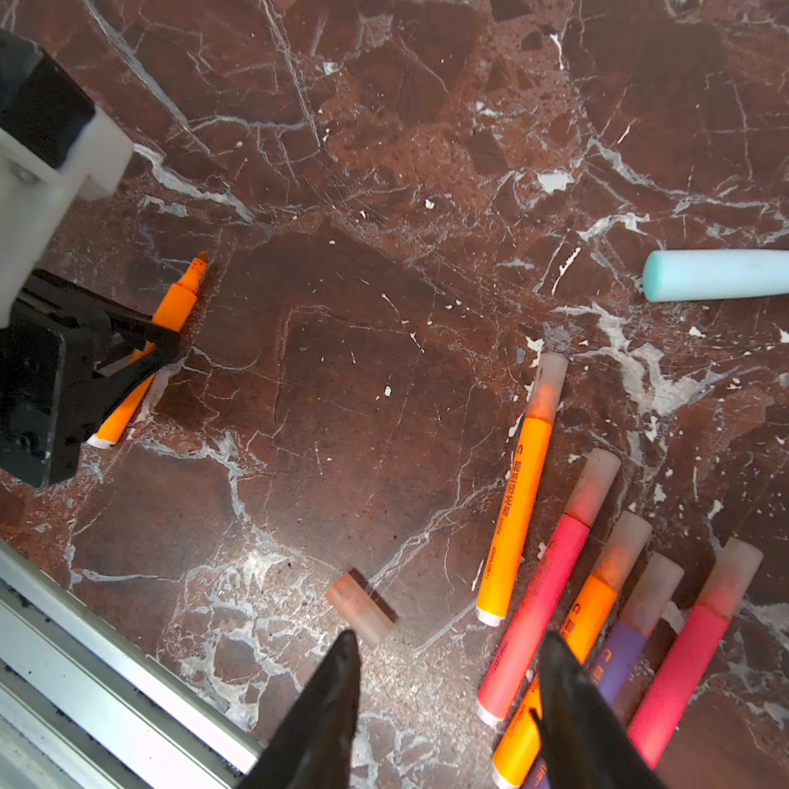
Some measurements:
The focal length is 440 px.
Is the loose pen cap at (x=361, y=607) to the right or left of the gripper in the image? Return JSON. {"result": "left"}
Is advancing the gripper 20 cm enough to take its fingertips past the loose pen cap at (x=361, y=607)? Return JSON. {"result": true}
